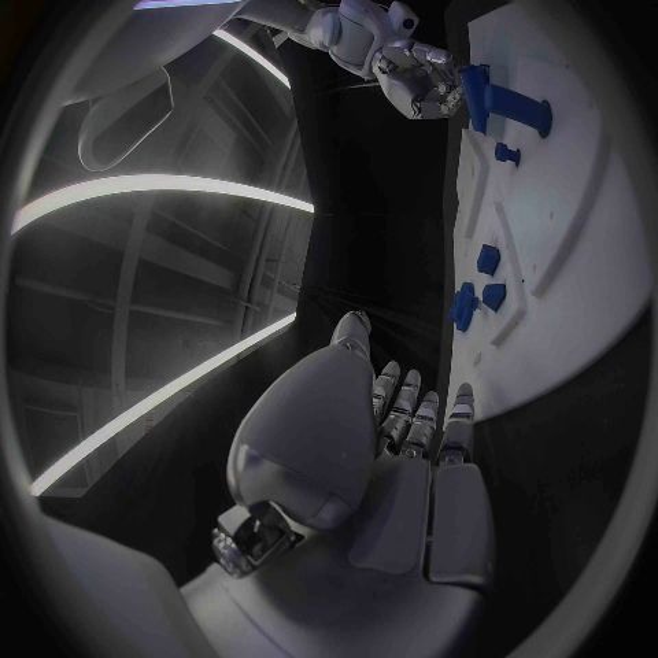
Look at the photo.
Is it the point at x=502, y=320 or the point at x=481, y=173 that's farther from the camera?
The point at x=481, y=173
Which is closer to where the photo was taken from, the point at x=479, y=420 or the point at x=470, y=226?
The point at x=479, y=420
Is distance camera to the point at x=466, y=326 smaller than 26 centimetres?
Yep
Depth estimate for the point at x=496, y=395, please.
9.5 centimetres
